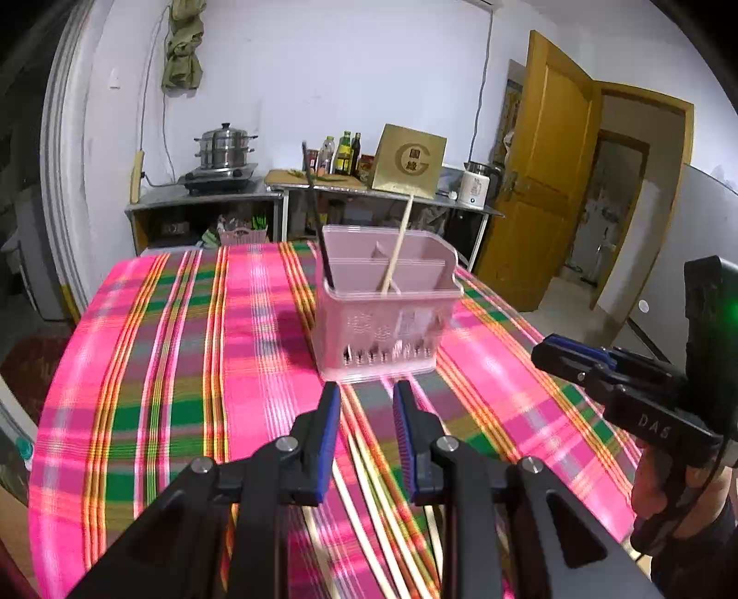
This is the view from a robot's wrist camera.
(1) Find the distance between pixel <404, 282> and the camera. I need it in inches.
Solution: 12.1in
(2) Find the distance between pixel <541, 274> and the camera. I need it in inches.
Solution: 71.7in
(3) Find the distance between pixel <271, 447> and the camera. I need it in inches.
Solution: 3.0in
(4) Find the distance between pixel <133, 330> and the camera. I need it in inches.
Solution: 11.7in
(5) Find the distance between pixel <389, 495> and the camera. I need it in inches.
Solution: 8.2in
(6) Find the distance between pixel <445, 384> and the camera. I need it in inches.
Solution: 12.7in
